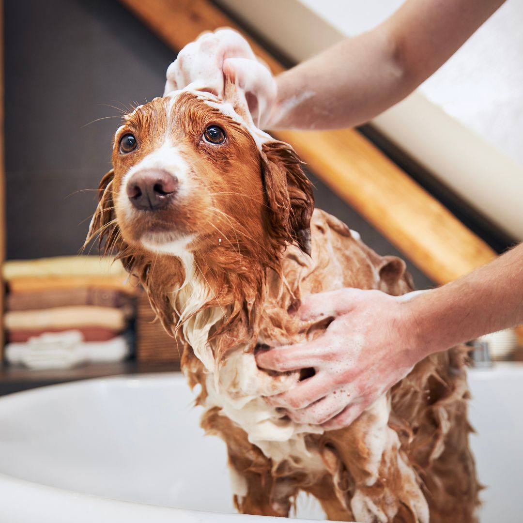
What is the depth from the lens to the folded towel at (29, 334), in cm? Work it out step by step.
Edge pixels: (5, 335), (120, 334)
True size parallel to the image plane ≈ 38.5 cm
Size in the image = sqrt((120 - 5)^2 + (335 - 334)^2) = 115 px
Focal length ≈ 530 px
Distance = focal length * true size / size in the image = 530 * 38.5 / 115 = 177.4 cm
